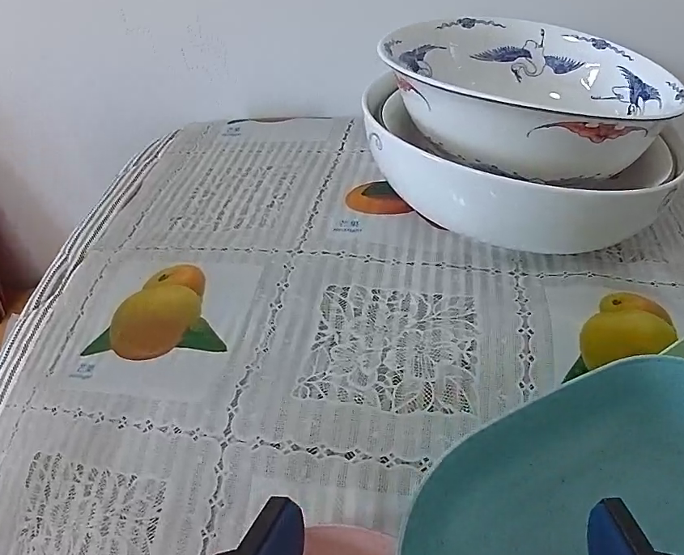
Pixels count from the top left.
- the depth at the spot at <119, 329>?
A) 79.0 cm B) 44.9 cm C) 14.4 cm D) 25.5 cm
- D)
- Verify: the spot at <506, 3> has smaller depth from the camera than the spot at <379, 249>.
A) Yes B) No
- B)
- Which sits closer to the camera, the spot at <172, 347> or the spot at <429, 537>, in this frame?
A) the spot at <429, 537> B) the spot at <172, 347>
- A)
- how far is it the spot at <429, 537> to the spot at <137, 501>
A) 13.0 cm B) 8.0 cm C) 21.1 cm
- A)
